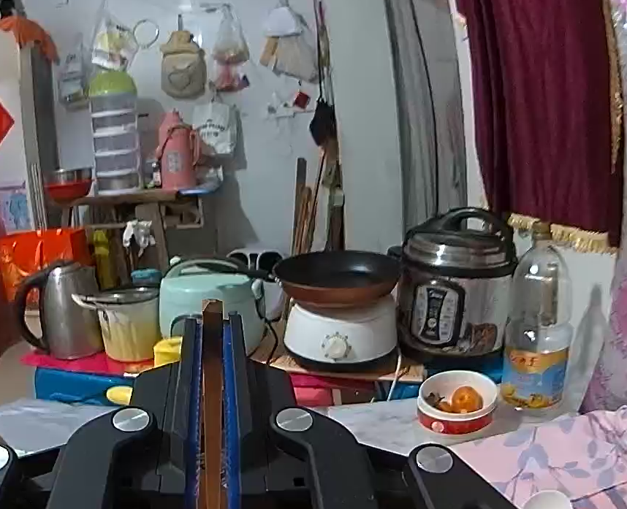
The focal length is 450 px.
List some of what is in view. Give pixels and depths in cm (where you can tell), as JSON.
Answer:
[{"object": "bottle", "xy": [538, 328], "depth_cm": 61.1}, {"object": "pressure cooker", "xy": [459, 291], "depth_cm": 79.7}, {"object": "orange", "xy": [459, 401], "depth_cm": 61.8}, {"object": "frying pan", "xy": [338, 277]}]

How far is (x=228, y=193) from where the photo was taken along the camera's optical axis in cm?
237.9

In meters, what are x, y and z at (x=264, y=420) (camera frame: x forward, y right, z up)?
(0.086, -0.009, -0.033)

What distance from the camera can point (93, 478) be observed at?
0.059m

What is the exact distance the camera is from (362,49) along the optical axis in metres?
2.039

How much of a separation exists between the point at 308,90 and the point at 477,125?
4.821 ft

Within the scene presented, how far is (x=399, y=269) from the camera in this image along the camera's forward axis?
876 mm

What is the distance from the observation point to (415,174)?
7.186 ft

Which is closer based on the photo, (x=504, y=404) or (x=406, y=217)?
(x=504, y=404)

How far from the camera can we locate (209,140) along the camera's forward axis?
218.6cm

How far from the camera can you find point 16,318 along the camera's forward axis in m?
0.876

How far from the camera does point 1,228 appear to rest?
1805mm

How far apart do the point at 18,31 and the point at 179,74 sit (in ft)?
3.099

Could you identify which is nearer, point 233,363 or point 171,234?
point 233,363

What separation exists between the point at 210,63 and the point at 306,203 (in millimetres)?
914

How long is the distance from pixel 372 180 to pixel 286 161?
47.6 centimetres

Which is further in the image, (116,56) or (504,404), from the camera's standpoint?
(116,56)

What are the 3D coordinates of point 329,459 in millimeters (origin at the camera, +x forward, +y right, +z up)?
(73, 4, -35)
